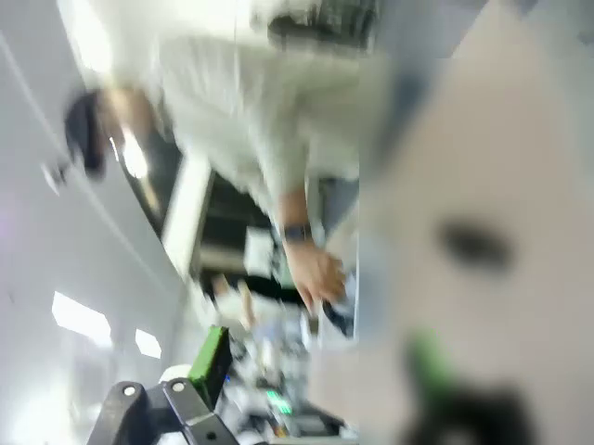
Query: Report the depth value at point [19, 106]. Answer in metres. Just the number.
Result: 1.53
Query: Would point [404, 106] be more than 2m from the camera in this shot? Return a boolean.
Result: false
Query: Is point [406, 51] less than 1.5m away from where the picture was taken? Return a boolean.
Result: false
Query: Can you tell how far point [106, 192] is from the camera, in metres? Just the number.
Result: 2.85
Query: Can you tell how much farther the camera is from point [191, 307] than from point [545, 152], in metres? Just the number.
Result: 5.07
